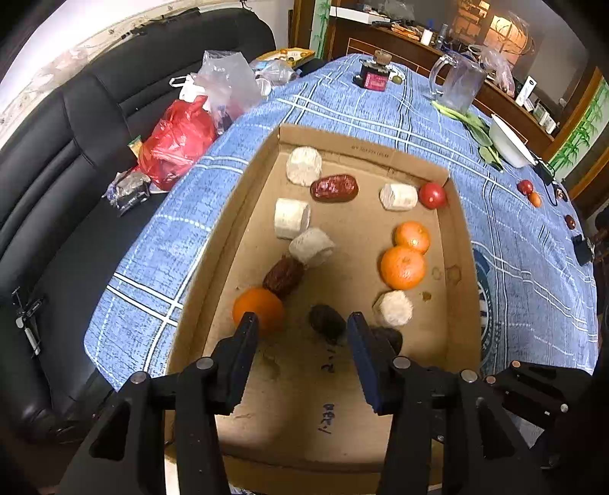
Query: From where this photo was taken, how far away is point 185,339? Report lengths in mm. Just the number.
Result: 124
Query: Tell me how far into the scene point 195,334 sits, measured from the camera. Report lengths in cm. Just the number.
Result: 13.4
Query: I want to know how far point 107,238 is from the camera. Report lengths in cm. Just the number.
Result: 52.5
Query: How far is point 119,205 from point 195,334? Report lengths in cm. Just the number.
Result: 69.4
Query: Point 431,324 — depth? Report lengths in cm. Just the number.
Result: 17.3
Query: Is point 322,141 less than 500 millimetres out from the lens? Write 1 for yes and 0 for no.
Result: 1
